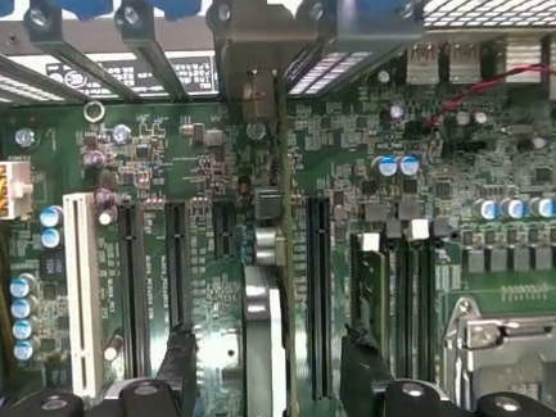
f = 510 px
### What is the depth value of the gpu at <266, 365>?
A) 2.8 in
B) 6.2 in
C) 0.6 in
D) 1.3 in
B)

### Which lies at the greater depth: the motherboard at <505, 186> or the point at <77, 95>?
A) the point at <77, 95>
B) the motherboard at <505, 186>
B)

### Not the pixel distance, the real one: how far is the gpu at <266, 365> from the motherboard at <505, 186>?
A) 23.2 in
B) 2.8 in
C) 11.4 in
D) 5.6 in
D)

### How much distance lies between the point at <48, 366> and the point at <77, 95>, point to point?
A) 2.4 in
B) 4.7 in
B)

